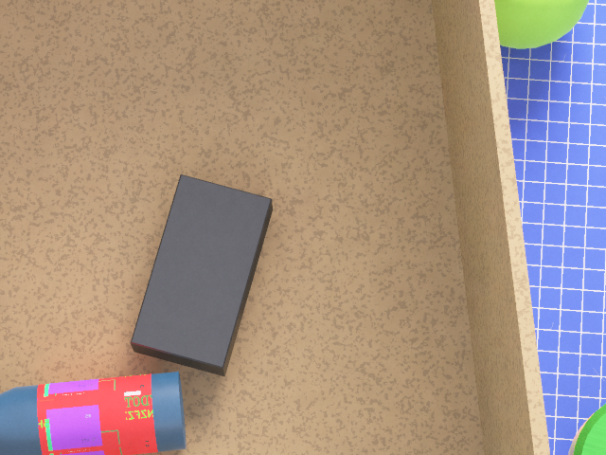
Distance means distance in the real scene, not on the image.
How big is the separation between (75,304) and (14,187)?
78 mm

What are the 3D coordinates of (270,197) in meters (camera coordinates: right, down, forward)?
(-0.019, -0.017, 1.187)

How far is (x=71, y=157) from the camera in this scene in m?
1.192

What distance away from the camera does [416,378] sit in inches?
45.83

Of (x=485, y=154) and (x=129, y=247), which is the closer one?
(x=485, y=154)

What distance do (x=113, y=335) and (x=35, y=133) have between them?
128 millimetres

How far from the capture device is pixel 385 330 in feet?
3.839

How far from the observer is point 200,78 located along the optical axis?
1.203 m

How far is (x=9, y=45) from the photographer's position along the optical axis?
3.960 ft

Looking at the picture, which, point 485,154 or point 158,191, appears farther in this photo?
point 158,191

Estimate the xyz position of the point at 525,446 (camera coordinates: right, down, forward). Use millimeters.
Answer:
(104, 102, 965)

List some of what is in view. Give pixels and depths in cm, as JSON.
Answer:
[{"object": "box", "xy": [202, 275], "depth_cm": 114.6}]

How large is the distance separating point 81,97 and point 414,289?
0.223 m

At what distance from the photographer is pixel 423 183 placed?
1.190 meters

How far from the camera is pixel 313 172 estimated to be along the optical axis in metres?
1.191

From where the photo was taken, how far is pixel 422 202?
3.894ft

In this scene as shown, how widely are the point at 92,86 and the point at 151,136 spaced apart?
0.151 feet

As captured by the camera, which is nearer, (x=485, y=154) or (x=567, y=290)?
(x=485, y=154)
